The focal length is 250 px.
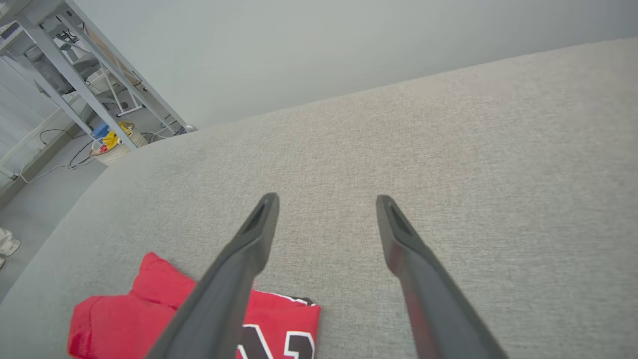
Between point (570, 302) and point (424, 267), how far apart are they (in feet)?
0.50

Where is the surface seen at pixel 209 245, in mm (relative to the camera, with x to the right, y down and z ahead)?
(-121, 75, 273)

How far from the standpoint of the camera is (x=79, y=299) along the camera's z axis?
306mm

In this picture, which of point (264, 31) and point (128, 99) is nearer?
point (264, 31)

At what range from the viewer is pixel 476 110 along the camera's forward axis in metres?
0.27

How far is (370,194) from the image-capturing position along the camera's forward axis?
0.24m

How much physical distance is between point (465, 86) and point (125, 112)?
288.2 cm

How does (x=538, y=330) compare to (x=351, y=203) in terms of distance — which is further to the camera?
(x=351, y=203)

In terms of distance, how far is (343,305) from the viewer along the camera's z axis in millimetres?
188

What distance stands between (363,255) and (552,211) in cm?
14.5

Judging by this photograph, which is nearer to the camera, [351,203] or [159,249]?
[351,203]

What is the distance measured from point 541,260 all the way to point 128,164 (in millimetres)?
683

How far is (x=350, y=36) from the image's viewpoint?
509 millimetres

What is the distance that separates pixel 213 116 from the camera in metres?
0.79

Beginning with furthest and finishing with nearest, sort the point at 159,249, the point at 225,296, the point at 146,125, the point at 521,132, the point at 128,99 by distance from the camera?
the point at 128,99, the point at 146,125, the point at 159,249, the point at 521,132, the point at 225,296

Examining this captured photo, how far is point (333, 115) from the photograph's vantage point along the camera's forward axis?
358 millimetres

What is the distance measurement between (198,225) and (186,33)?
519 mm

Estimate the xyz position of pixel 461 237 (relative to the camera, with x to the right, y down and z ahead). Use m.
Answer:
(0.110, 0.045, 0.187)

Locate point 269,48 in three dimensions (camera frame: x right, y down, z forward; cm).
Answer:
(-11.4, -30.2, 56.7)

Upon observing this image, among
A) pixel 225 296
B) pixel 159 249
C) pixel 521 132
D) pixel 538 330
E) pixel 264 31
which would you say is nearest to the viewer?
pixel 225 296

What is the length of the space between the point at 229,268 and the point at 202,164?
0.36m

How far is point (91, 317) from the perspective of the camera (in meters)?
0.22

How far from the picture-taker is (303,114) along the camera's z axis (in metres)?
0.39
